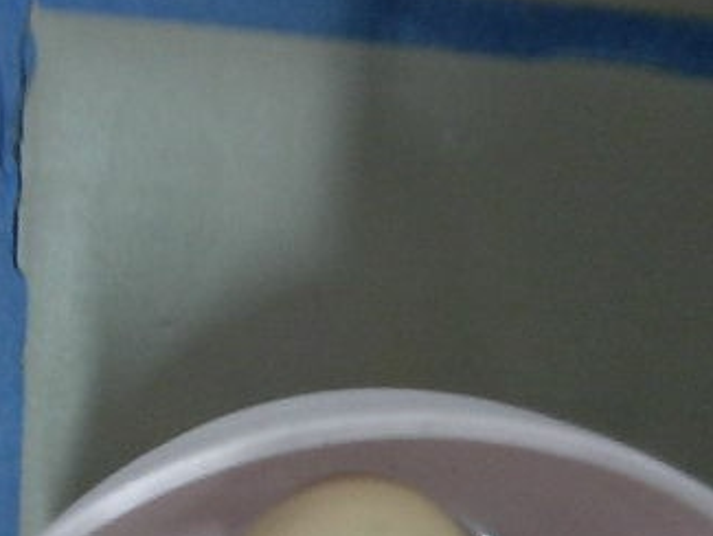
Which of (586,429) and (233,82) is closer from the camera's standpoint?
(233,82)

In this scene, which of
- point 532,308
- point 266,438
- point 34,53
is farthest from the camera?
point 532,308

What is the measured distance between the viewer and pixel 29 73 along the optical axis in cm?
17.8

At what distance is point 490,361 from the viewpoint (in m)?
0.20

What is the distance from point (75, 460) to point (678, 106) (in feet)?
0.43

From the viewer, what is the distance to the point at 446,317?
196mm

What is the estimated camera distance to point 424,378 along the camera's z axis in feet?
0.65

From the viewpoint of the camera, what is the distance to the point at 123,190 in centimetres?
18.4

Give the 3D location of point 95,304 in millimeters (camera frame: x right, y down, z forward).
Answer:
(-49, 7, 187)

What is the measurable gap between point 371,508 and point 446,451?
1.36 inches

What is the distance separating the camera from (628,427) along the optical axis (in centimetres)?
20.5

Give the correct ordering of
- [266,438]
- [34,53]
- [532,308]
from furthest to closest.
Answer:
[532,308]
[34,53]
[266,438]

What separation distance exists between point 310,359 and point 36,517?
0.06m

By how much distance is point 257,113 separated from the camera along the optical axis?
18.4 cm

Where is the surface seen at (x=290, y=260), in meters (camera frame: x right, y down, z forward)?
(-0.012, -0.001, 0.190)

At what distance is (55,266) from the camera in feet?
0.61

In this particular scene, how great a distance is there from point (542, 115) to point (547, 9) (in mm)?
18

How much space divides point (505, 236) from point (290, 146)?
1.72 inches

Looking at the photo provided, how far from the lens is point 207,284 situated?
0.19 meters

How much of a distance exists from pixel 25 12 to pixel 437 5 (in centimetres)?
7.2

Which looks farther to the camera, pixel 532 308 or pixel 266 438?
pixel 532 308

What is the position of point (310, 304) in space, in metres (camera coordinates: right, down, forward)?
(-0.009, 0.007, 0.192)
